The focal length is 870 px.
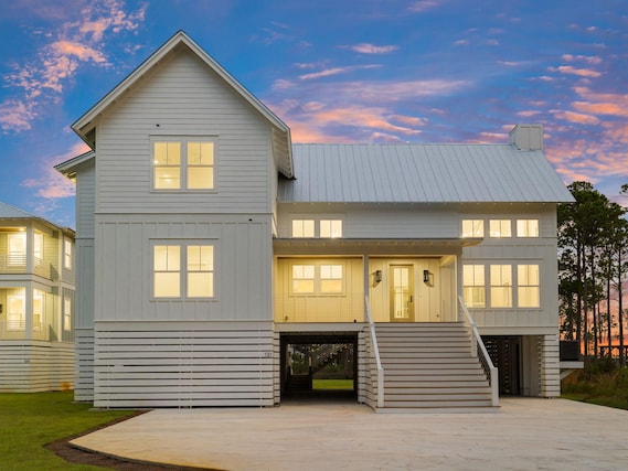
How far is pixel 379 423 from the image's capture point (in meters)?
19.4

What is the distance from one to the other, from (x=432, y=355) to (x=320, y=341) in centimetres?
850

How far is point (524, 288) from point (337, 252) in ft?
22.8

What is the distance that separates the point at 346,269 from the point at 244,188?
623 centimetres

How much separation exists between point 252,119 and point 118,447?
12719 millimetres

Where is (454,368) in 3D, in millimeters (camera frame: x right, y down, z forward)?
(3923, 3738, 24414)

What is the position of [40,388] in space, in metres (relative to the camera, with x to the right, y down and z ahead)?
(-12.81, 7.18, 41.13)

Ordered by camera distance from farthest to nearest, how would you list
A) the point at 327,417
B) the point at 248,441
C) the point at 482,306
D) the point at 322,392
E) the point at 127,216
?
the point at 322,392 → the point at 482,306 → the point at 127,216 → the point at 327,417 → the point at 248,441

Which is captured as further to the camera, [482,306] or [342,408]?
[482,306]

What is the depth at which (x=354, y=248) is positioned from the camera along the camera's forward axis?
28281mm

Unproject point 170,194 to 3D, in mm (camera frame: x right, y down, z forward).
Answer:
(-4122, -1174, 25188)

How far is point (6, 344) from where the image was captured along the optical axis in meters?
40.1

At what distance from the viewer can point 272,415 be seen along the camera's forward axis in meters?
22.1

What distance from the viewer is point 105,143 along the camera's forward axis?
25.3 metres

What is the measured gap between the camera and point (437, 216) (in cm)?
3038

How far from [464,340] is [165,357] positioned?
878 centimetres

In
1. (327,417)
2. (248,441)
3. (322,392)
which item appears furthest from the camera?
(322,392)

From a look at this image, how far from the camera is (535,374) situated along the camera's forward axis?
31.0 metres

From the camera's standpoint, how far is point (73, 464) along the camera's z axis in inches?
509

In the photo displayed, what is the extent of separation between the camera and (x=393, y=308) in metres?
30.7

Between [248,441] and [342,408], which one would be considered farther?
[342,408]

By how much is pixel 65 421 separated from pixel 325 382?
108 ft

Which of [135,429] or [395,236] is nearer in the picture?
[135,429]
